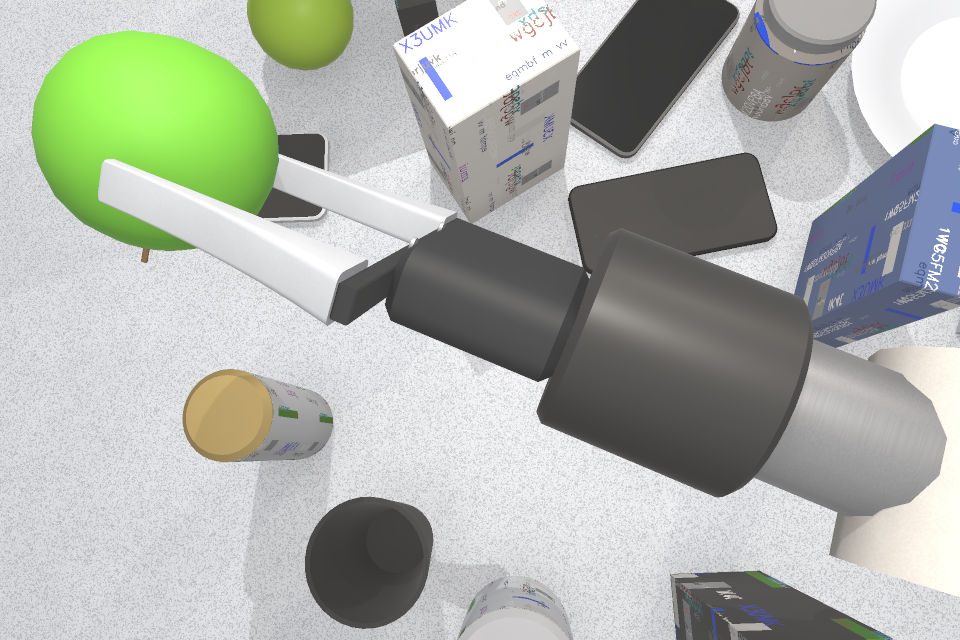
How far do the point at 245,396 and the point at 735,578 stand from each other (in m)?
0.336

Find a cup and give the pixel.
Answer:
(369, 561)

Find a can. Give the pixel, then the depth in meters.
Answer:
(254, 418), 0.387 meters

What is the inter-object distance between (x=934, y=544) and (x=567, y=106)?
12.85 inches

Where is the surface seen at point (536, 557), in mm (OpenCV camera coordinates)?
(41, 170, 491)

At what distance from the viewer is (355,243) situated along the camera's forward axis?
0.544m

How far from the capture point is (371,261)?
54.0 centimetres

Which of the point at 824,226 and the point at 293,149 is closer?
the point at 824,226

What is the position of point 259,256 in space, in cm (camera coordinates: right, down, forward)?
(-6.5, -1.9, 20.2)

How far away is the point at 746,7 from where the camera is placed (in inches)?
22.08

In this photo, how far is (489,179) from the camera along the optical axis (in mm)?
479

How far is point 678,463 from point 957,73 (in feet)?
1.653

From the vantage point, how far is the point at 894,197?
15.32 inches

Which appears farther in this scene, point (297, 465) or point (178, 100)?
point (297, 465)

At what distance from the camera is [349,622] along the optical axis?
39.3 centimetres

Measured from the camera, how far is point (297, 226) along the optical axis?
0.550 m

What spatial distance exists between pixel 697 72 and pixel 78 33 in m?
0.529

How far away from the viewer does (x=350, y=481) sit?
0.509 meters

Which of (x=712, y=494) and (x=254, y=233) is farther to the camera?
(x=712, y=494)
